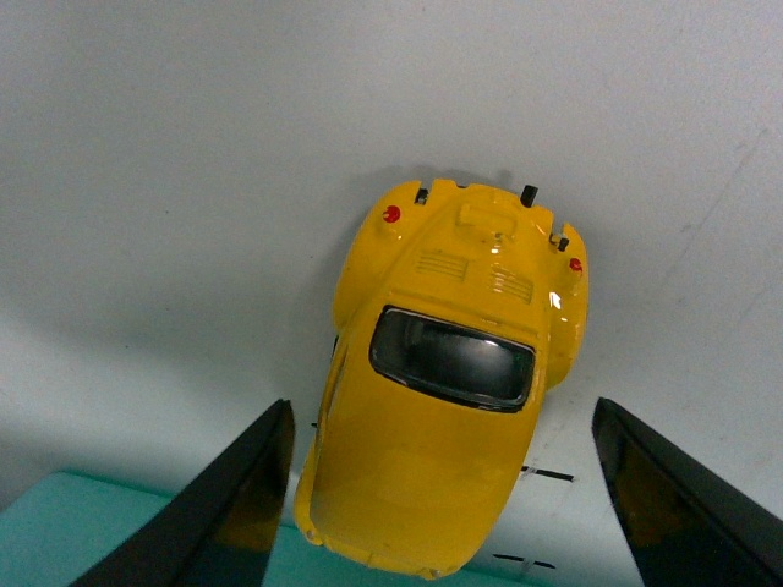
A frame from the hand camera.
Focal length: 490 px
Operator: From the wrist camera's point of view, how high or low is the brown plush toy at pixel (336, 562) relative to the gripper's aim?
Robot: not in this picture
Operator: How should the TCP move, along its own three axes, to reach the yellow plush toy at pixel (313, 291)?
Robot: not visible
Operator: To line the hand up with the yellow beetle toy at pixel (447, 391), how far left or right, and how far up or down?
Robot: right by 0.0 cm, then up by 1.7 cm
